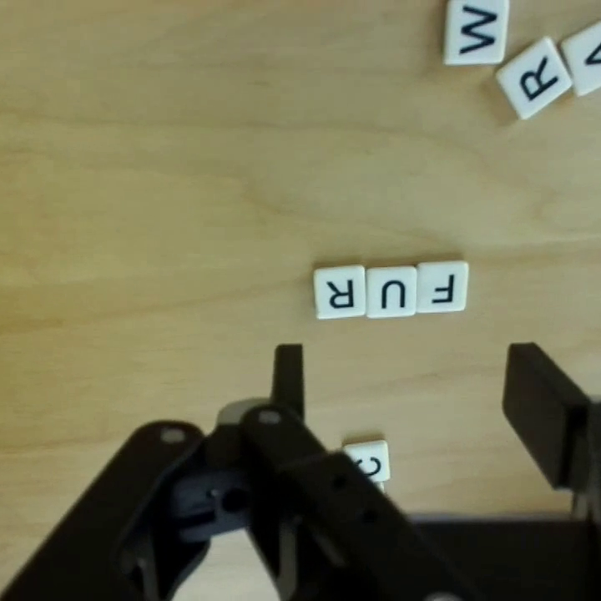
What's the distance to the tile located at x=532, y=78 from the camera position, in centimetres?

19.9 cm

To grasp the tile located at x=532, y=78, what opening width is needed, in centimetres?

2.0 cm

